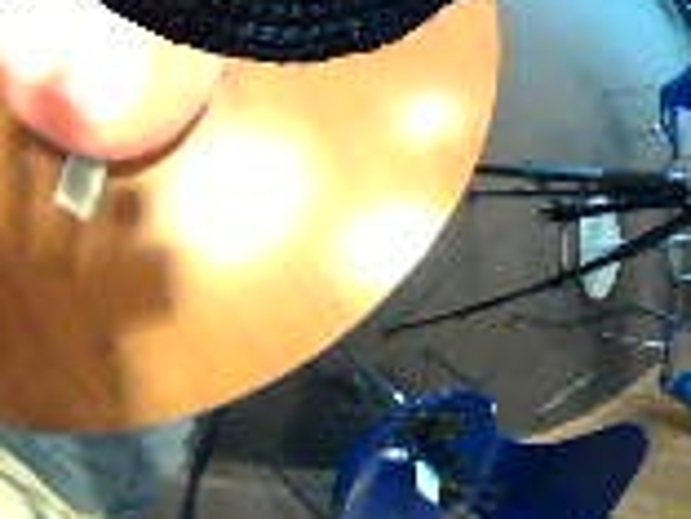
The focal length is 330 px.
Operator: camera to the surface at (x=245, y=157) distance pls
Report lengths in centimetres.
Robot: Roughly 22.5 cm.
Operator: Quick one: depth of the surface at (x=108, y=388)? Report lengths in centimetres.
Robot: Roughly 18.9 cm.
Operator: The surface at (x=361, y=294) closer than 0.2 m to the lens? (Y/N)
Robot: N.
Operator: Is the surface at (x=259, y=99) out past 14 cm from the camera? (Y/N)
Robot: Y.
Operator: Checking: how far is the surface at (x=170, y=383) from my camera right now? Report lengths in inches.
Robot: Roughly 8.2 in.
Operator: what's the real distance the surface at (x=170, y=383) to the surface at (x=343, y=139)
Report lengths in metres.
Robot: Roughly 0.226 m.
